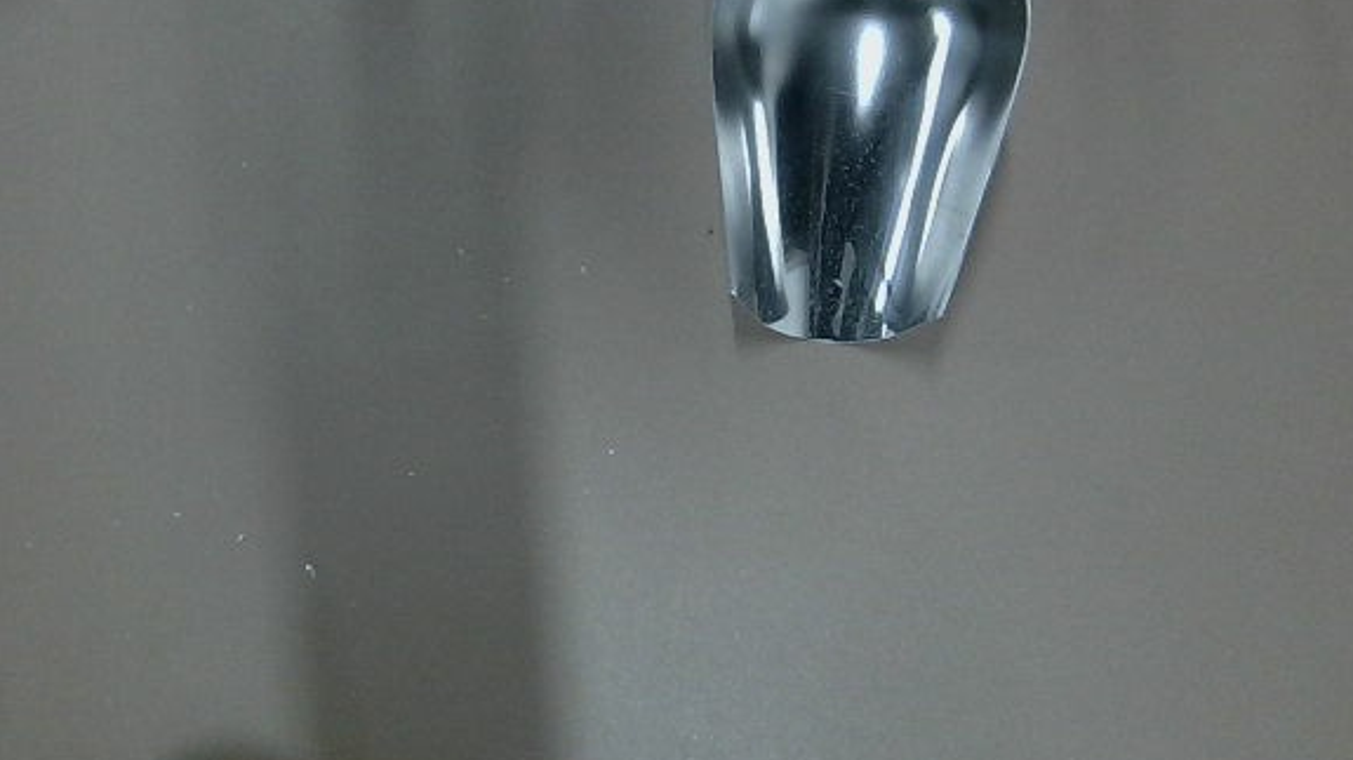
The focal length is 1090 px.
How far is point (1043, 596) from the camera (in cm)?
36.5
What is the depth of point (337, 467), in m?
0.38
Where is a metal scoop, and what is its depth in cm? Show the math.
Location: (869, 20)
Edge pixels: (714, 50), (1024, 50)
Size in pixels = 1024 - 714 = 310 px
Real size ≈ 9.3 cm
Distance from the camera = focal length × real size / size in pixels = 1090 × 9.3 / 310 = 32.7 cm
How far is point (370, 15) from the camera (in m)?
0.38
